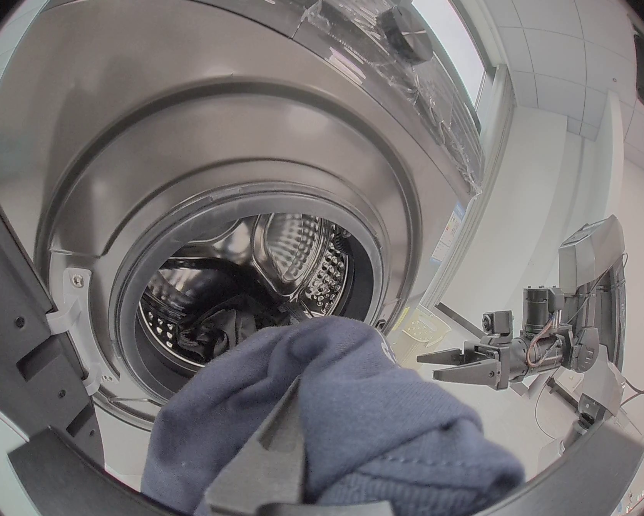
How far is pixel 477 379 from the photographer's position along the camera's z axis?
16.3 centimetres

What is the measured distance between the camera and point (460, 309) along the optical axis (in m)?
1.97

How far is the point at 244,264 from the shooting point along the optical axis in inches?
17.73

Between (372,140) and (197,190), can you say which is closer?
(197,190)

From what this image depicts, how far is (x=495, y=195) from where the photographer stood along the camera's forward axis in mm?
1749

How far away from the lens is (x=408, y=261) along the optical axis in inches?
11.08

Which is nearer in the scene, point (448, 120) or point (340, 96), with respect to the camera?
point (340, 96)

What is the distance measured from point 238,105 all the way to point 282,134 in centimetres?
3.6

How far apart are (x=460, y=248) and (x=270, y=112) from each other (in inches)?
88.47

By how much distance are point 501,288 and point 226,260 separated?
249.5cm

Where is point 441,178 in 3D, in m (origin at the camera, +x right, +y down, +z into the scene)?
(0.156, -0.106, 0.229)

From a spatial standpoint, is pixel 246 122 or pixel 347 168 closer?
pixel 246 122

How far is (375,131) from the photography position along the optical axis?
0.15 metres

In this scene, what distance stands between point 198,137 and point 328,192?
10.5 cm

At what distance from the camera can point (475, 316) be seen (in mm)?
1842

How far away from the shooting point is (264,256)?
0.47m

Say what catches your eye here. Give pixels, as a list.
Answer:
- cloth (384, 413)

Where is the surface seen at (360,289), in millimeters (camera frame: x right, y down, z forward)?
(57, 47, 289)
